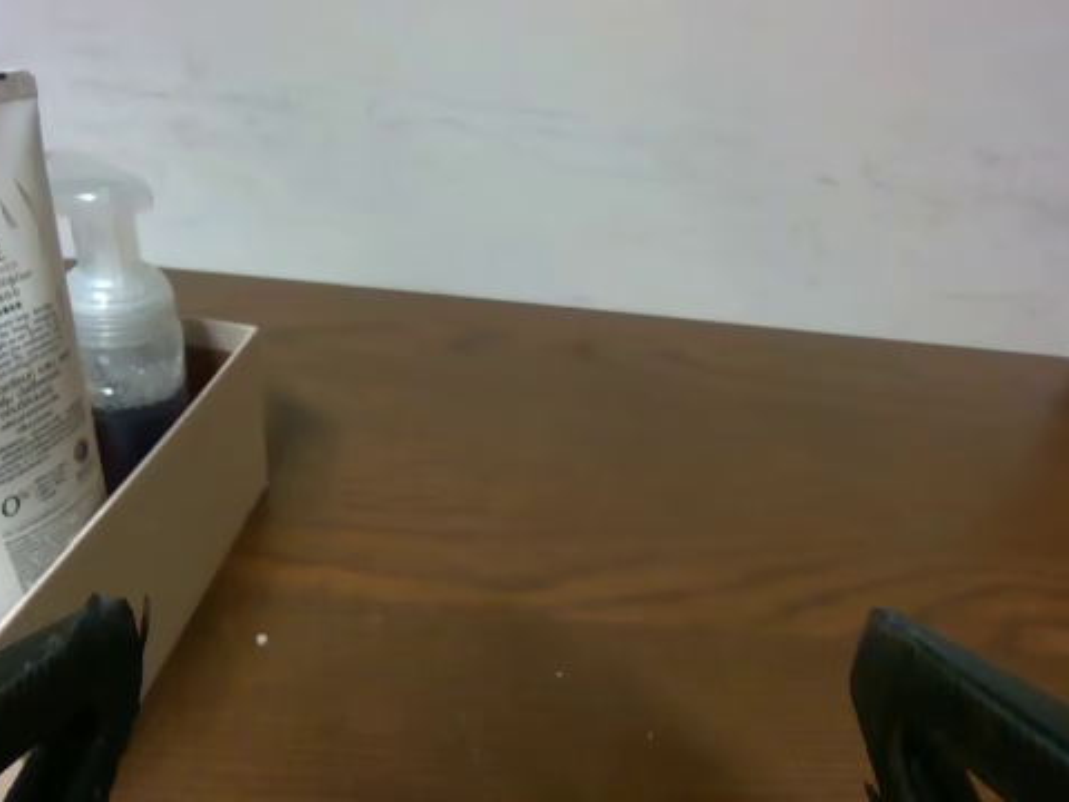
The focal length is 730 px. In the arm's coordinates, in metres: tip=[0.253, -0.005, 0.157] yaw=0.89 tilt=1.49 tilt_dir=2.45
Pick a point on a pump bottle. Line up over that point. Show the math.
Pump bottle: at (123, 335)
Where the gripper would land: below the image
Error right in the image ~ -0.134 m
Error up in the image ~ 0.176 m
Image right, in the arm's axes = (cos(yaw), sin(yaw)) = (cos(0.89), sin(0.89)) = (0.629, 0.777)
Image up, in the arm's axes = (-sin(yaw), cos(yaw)) = (-0.777, 0.629)
Move = error right * image right + error up * image up = -0.134 * (0.629, 0.777) + 0.176 * (-0.777, 0.629) = (-0.221, 0.007) m
Target = tip + move = (0.253, -0.005) + (-0.221, 0.007) = (0.032, 0.002) m
Distance to move = sqrt((-0.221)**2 + 0.007**2) = 0.221 m
Lined up before the move (within 0.02 m)? 0.221 >= 0.02, so no
